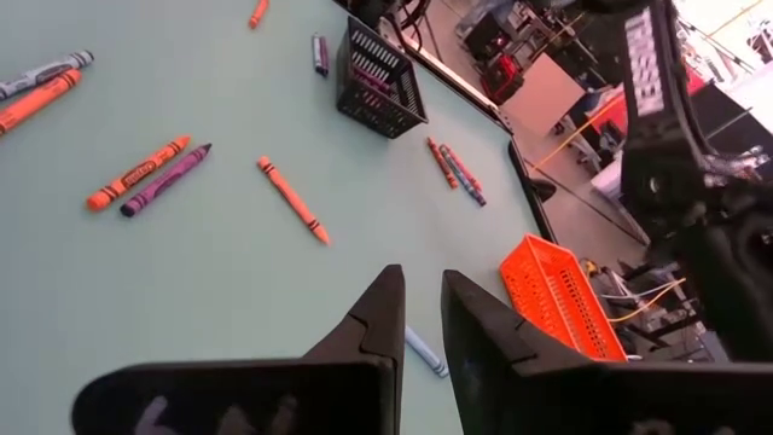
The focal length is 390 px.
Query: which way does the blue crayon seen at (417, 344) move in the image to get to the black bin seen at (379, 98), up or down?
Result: up
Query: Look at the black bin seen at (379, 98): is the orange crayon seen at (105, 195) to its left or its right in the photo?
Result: left
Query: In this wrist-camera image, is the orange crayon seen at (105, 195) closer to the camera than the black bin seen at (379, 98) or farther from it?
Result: closer
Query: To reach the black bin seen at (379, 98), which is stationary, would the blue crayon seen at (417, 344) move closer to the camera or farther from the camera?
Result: farther
